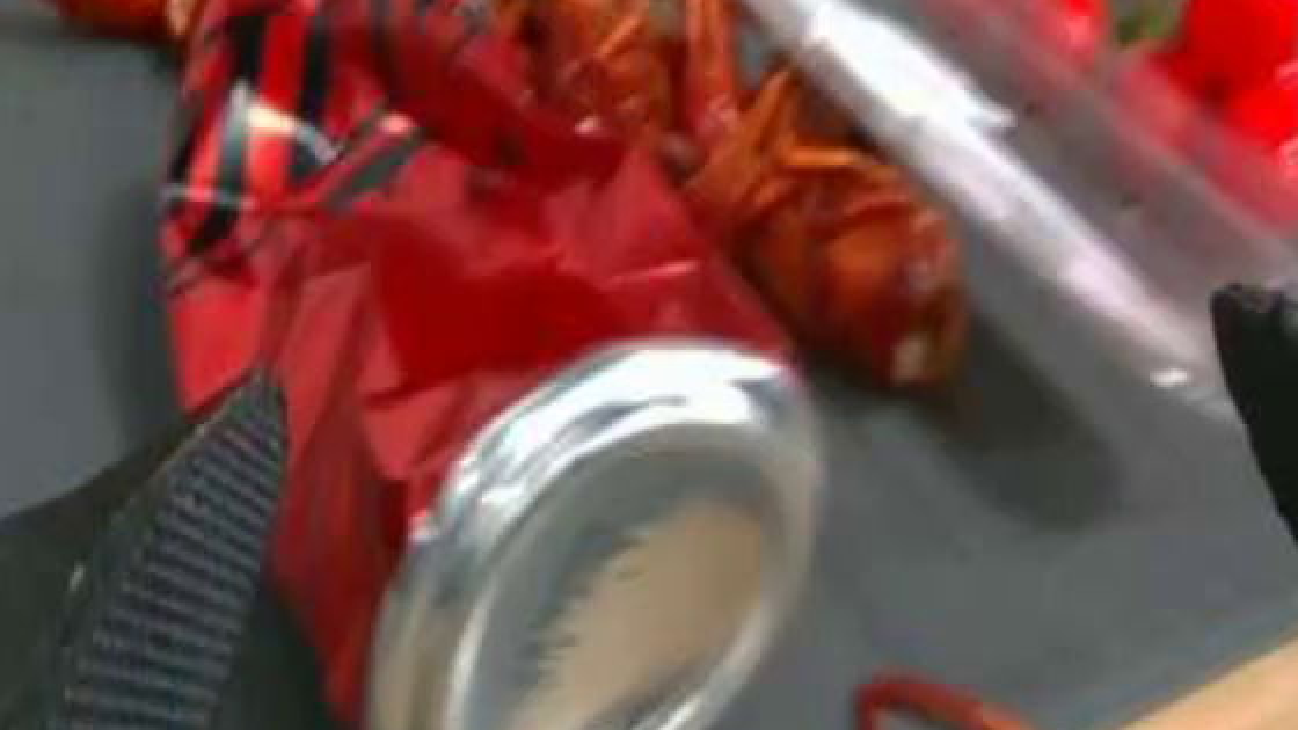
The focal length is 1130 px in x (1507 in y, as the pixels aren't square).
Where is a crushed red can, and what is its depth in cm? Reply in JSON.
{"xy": [552, 457], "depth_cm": 10.9}
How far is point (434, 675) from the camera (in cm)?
11.3
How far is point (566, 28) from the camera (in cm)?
22.6
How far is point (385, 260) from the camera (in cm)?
14.6
